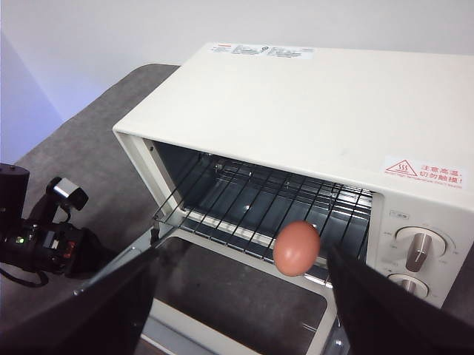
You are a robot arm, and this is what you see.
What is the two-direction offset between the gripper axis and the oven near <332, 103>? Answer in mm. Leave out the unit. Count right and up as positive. [+88, +20]
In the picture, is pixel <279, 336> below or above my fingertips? below
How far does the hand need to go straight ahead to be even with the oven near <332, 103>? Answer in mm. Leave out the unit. 227
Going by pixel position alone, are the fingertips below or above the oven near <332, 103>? below
